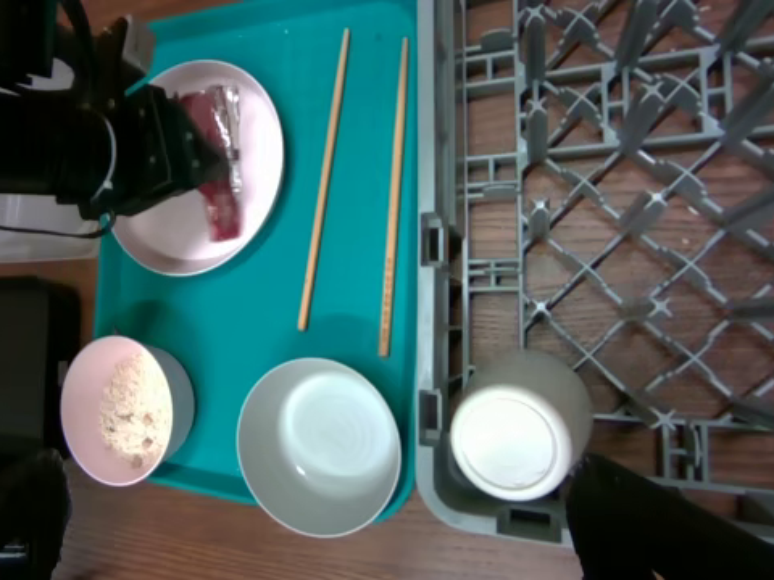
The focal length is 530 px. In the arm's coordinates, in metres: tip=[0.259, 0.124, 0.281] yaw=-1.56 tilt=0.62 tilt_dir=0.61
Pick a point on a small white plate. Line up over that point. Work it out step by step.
Small white plate: at (165, 234)
Where the gripper would land: (471, 368)
Gap right in the picture ≈ -0.264 m
Gap up in the picture ≈ 0.109 m
Picture right, in the arm's axes = (cos(yaw), sin(yaw)) = (cos(-1.56), sin(-1.56)) = (0.011, -1.000)
Picture up, in the arm's axes = (-sin(yaw), cos(yaw)) = (1.000, 0.011)
Move = gap right * picture right + gap up * picture up = -0.264 * (0.011, -1.000) + 0.109 * (1.000, 0.011) = (0.106, 0.265) m
Target = tip + move = (0.259, 0.124) + (0.106, 0.265) = (0.365, 0.389) m
Length of the move = sqrt(0.106^2 + 0.265^2) = 0.285 m
Lined up to begin with (within 0.02 m)? 0.285 >= 0.02, so no
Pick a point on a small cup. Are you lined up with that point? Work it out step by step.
Small cup: at (523, 416)
Where the gripper would land: (471, 368)
Gap right in the picture ≈ 0.033 m
Gap up in the picture ≈ -0.013 m
Picture right, in the arm's axes = (cos(yaw), sin(yaw)) = (cos(-1.56), sin(-1.56)) = (0.011, -1.000)
Picture up, in the arm's axes = (-sin(yaw), cos(yaw)) = (1.000, 0.011)
Move = gap right * picture right + gap up * picture up = 0.033 * (0.011, -1.000) + (-0.013) * (1.000, 0.011) = (-0.013, -0.033) m
Target = tip + move = (0.259, 0.124) + (-0.013, -0.033) = (0.246, 0.091) m
Length of the move = sqrt((-0.013)^2 + (-0.033)^2) = 0.035 m
Lined up (within 0.02 m)? 0.035 >= 0.02, so no
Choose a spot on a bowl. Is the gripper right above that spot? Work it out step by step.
Bowl: at (318, 435)
Where the gripper would land: (471, 368)
Gap right in the picture ≈ -0.114 m
Gap up in the picture ≈ -0.055 m
Picture right, in the arm's axes = (cos(yaw), sin(yaw)) = (cos(-1.56), sin(-1.56)) = (0.011, -1.000)
Picture up, in the arm's axes = (-sin(yaw), cos(yaw)) = (1.000, 0.011)
Move = gap right * picture right + gap up * picture up = -0.114 * (0.011, -1.000) + (-0.055) * (1.000, 0.011) = (-0.056, 0.113) m
Target = tip + move = (0.259, 0.124) + (-0.056, 0.113) = (0.203, 0.237) m
Length of the move = sqrt((-0.056)^2 + 0.113^2) = 0.126 m
Lined up (within 0.02 m)? 0.126 >= 0.02, so no
